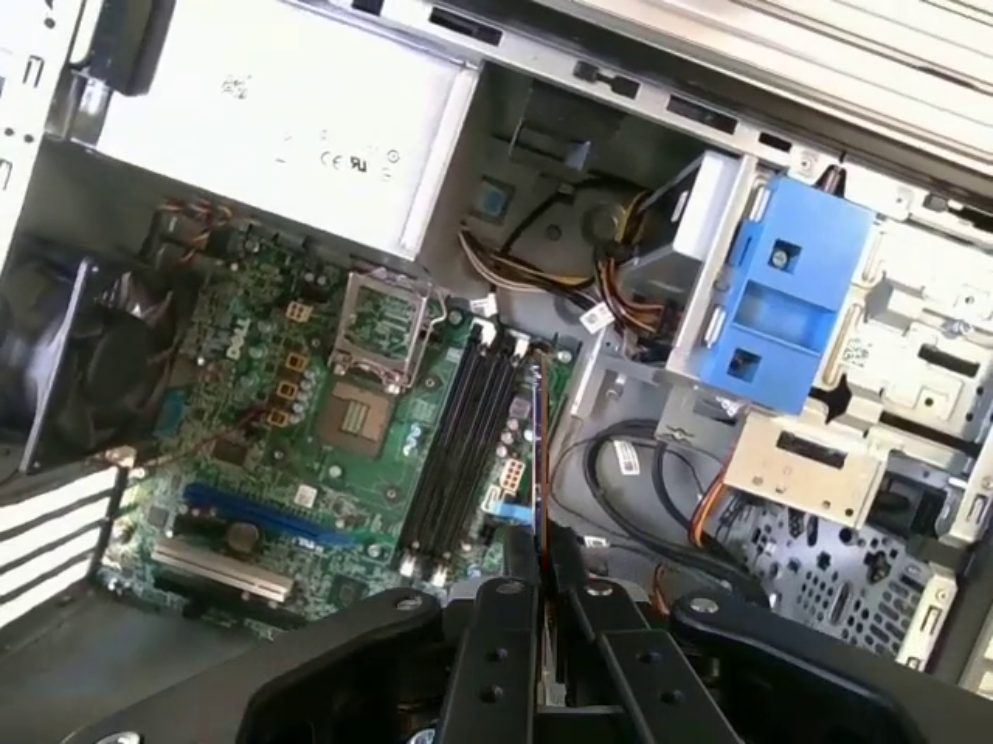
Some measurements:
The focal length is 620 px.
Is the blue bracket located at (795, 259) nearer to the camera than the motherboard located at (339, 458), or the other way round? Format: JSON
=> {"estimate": "blue bracket"}
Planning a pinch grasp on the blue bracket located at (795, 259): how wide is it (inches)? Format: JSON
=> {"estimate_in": 1.7}
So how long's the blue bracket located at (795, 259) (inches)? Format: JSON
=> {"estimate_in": 3.2}
